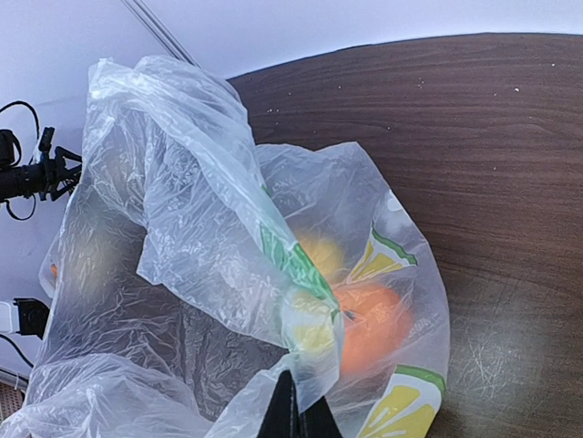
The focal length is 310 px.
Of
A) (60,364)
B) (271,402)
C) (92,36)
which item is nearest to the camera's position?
(271,402)

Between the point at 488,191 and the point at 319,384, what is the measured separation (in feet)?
0.868

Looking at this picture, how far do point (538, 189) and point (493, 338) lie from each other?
0.147m

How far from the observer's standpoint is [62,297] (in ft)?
0.672

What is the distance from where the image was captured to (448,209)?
27.4 cm

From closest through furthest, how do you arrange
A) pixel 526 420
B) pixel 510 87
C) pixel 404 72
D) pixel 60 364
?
pixel 526 420 < pixel 60 364 < pixel 510 87 < pixel 404 72

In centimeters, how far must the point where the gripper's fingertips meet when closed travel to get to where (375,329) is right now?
14.9

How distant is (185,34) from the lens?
0.718 metres

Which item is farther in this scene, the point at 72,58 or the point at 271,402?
the point at 72,58

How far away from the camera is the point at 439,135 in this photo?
12.81 inches

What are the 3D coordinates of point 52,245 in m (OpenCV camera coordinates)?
(-0.576, 0.066, 0.572)

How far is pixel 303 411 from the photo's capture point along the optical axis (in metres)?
0.067

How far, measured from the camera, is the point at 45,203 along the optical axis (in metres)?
0.574

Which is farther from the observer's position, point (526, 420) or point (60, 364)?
point (60, 364)

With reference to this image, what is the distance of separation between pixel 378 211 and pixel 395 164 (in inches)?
3.40

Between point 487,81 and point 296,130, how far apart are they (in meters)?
0.293

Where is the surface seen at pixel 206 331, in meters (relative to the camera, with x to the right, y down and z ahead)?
(-0.090, 0.115, 0.287)

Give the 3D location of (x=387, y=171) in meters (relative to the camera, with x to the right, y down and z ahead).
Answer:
(0.104, -0.052, 0.337)

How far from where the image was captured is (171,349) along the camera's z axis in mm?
264

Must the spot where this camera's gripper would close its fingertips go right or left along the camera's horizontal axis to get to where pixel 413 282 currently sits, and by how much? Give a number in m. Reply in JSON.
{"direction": "right", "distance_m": 0.096}

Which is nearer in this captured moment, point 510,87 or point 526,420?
point 526,420

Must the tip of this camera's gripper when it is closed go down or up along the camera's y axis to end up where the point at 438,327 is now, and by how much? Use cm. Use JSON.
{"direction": "down", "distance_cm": 3.4}

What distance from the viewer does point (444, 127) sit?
0.328 metres

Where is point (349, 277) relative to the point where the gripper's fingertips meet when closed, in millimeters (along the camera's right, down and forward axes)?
(42, -4, 158)

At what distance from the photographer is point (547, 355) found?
0.162 meters

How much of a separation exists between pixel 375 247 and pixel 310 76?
416 millimetres

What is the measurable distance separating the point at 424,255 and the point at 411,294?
38 mm
